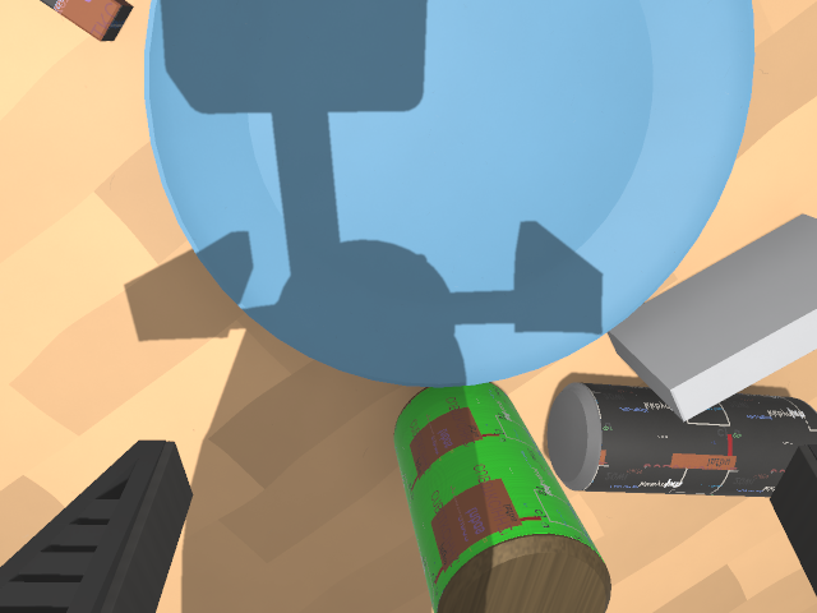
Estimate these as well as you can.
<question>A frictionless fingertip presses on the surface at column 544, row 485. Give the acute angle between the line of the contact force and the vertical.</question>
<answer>90 degrees</answer>
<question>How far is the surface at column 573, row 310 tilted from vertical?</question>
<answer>64 degrees</answer>
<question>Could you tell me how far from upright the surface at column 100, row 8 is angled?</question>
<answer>90 degrees</answer>
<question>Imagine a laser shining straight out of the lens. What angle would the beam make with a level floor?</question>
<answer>65 degrees</answer>
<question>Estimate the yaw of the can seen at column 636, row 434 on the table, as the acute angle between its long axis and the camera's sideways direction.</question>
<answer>9 degrees</answer>
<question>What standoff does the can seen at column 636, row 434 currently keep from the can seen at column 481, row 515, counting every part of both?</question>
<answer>0.016 metres</answer>
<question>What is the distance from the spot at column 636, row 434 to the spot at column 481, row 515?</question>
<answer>0.104 metres</answer>
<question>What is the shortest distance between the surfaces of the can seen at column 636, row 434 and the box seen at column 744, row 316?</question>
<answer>0.008 metres</answer>
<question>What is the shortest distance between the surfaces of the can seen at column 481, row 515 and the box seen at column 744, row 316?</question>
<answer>0.060 metres</answer>
